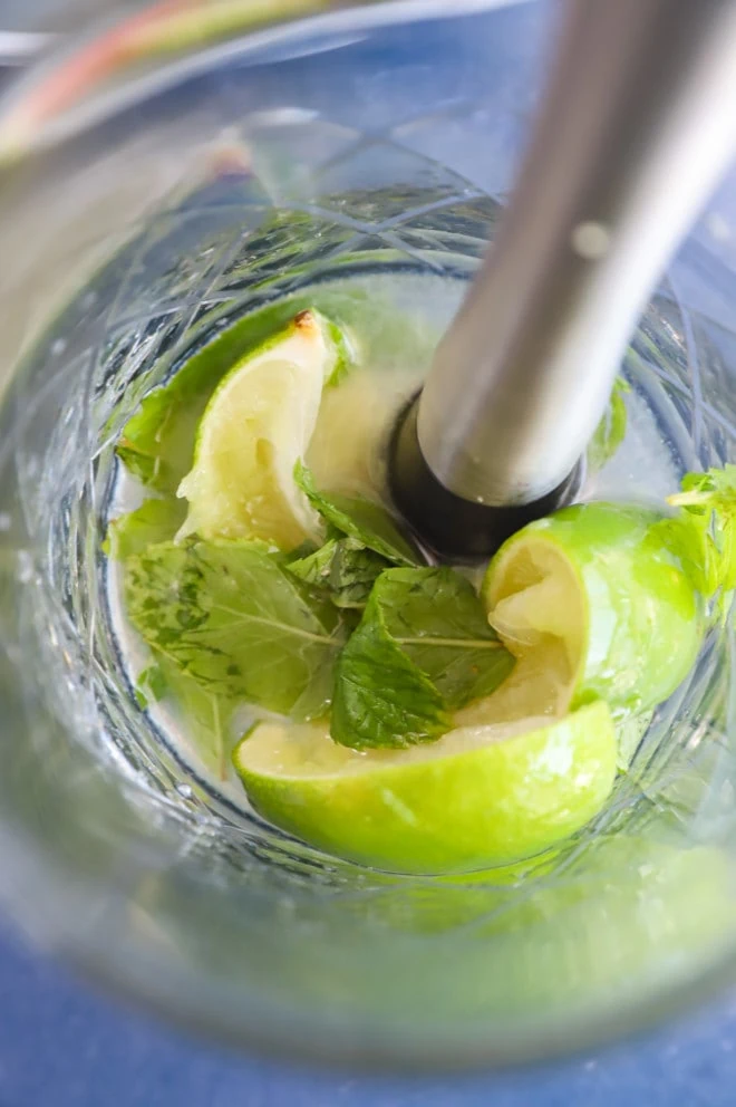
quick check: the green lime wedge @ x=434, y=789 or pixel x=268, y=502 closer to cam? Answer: green lime wedge @ x=434, y=789
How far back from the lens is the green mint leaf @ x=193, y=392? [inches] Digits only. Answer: 8.0
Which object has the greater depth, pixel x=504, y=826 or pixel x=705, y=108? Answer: pixel x=504, y=826
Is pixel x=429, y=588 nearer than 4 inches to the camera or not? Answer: No.
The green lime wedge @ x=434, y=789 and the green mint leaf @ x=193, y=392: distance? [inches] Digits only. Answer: 2.9
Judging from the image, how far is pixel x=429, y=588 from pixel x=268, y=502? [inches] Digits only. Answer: 1.1
